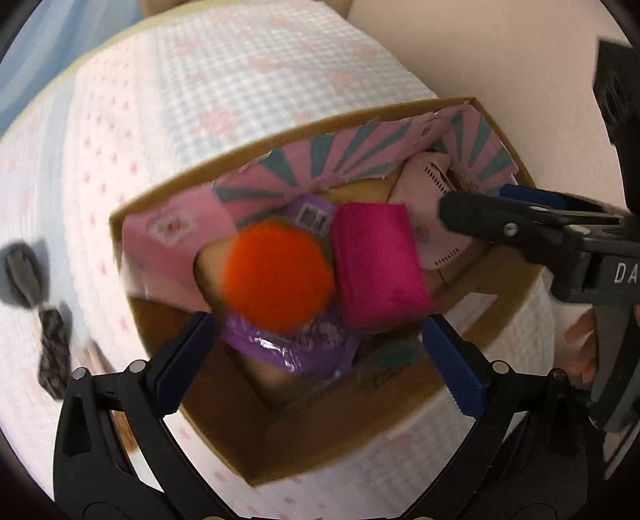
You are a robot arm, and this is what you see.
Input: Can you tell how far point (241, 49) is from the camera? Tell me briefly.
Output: Point (241, 49) sits 24.3 cm from the camera.
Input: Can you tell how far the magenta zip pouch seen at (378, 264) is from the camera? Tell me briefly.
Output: The magenta zip pouch seen at (378, 264) sits 16.8 cm from the camera.
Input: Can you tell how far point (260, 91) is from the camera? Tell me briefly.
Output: Point (260, 91) sits 22.3 cm from the camera.
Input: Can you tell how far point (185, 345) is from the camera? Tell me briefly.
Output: Point (185, 345) sits 8.1 cm from the camera.
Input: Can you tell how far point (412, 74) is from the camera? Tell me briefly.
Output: Point (412, 74) sits 28.2 cm from the camera.
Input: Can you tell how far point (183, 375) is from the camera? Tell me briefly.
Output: Point (183, 375) sits 7.5 cm from the camera.
